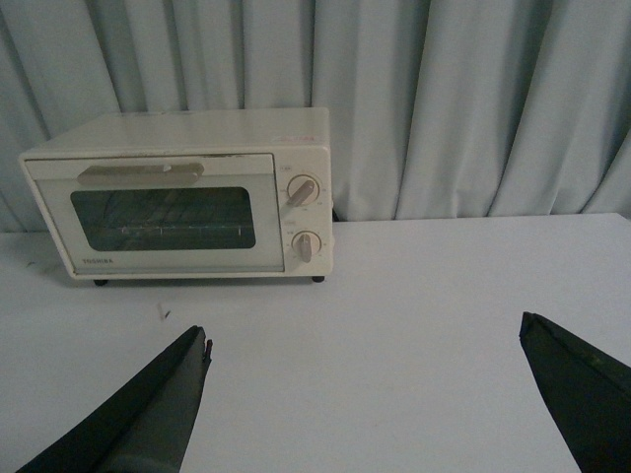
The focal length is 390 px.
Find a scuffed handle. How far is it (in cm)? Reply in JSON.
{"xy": [170, 174], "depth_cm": 41.1}
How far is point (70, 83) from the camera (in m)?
0.526
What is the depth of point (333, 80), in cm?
54.0
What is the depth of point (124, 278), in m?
0.512
